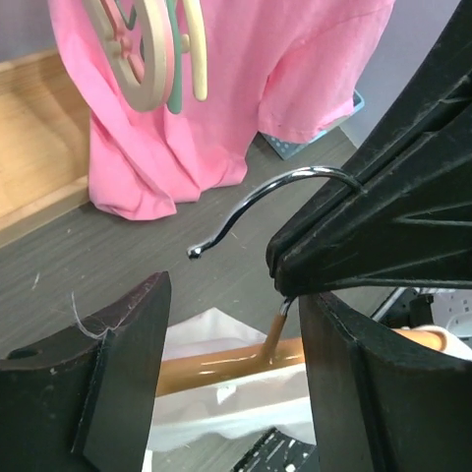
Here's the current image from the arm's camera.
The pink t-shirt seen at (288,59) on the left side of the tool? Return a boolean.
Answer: False
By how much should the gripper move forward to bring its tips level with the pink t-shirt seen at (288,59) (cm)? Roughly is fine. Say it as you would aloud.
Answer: Forty-two centimetres.
